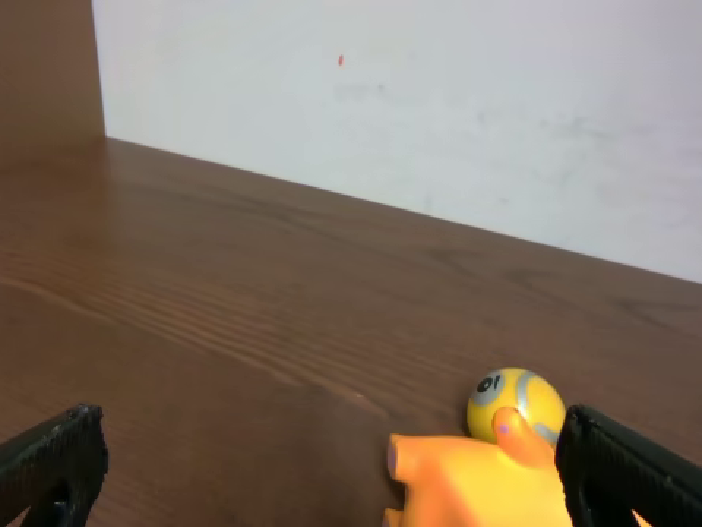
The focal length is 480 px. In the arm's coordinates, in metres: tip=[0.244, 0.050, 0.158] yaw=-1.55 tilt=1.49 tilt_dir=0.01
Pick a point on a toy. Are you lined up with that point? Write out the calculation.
Toy: pixel (483, 483)
Spot straight below the gripper: below the image
Gap right in the image ~ 0.086 m
Gap up in the image ~ 0.068 m
Image right, in the arm's axes = (cos(yaw), sin(yaw)) = (cos(-1.55), sin(-1.55)) = (0.021, -1.000)
Image up, in the arm's axes = (-sin(yaw), cos(yaw)) = (1.000, 0.021)
Move = gap right * image right + gap up * image up = 0.086 * (0.021, -1.000) + 0.068 * (1.000, 0.021) = (0.070, -0.085) m
Goal = tip + move = (0.244, 0.050) + (0.070, -0.085) = (0.314, -0.035) m
Length of the move = sqrt(0.070**2 + (-0.085)**2) = 0.110 m
Lined up (within 0.02 m)? 0.110 >= 0.02, so no
